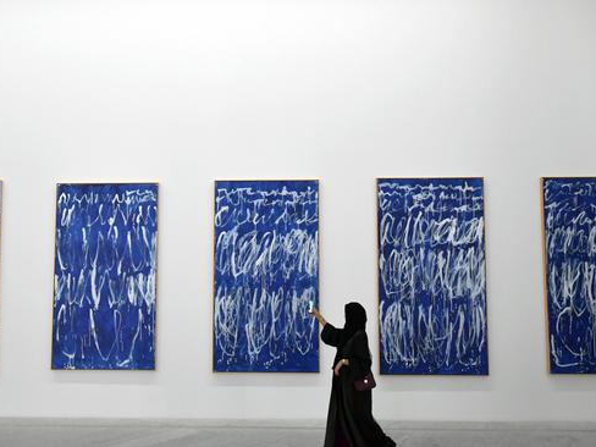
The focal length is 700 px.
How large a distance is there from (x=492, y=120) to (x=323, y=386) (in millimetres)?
4445

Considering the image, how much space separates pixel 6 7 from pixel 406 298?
726cm

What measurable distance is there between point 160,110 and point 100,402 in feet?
13.9

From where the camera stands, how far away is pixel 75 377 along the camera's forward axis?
9807 millimetres

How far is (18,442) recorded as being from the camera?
8.34m

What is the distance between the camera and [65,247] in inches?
391

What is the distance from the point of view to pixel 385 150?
10054mm

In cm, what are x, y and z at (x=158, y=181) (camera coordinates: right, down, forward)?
(-201, -61, 1008)

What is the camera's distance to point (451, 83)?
1013 cm

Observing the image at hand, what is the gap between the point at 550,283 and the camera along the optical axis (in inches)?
384

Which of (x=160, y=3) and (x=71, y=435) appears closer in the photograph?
(x=71, y=435)

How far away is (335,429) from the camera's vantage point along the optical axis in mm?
7566

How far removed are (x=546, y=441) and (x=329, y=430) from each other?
9.59 feet

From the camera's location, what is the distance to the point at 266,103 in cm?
1016

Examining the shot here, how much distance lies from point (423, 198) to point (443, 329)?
1.83 metres

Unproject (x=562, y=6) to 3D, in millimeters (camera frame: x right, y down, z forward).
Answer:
(3813, -3128, 10245)

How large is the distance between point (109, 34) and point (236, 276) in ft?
13.3

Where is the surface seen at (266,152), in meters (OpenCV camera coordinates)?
(-0.45, -1.03, 10.09)

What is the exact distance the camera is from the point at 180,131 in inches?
399
